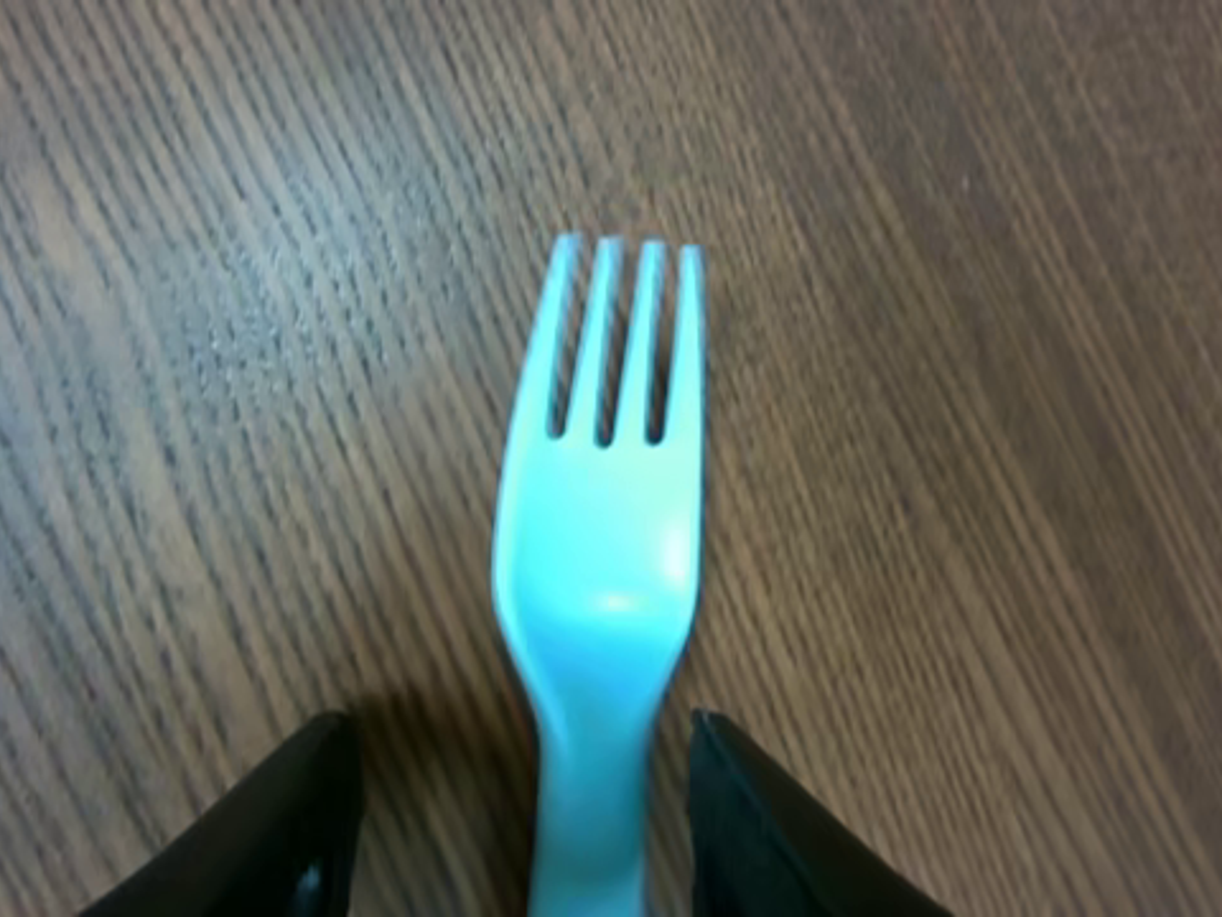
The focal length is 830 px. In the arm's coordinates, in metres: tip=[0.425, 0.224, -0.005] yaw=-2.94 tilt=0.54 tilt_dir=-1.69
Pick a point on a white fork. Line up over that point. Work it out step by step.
White fork: pixel (596, 526)
Spot straight below the gripper: (506, 730)
Error right in the picture ~ 0.010 m
Error up in the picture ~ 0.025 m
Picture right, in the arm's axes = (cos(yaw), sin(yaw)) = (cos(-2.94), sin(-2.94)) = (-0.980, -0.200)
Picture up, in the arm's axes = (-sin(yaw), cos(yaw)) = (0.200, -0.980)
Move = error right * picture right + error up * picture up = 0.010 * (-0.980, -0.200) + 0.025 * (0.200, -0.980) = (-0.005, -0.027) m
New position = tip + move = (0.425, 0.224) + (-0.005, -0.027) = (0.420, 0.197) m
Length of the move = sqrt((-0.005)**2 + (-0.027)**2) = 0.027 m
Already lined up (within 0.02 m)? 0.027 >= 0.02, so no
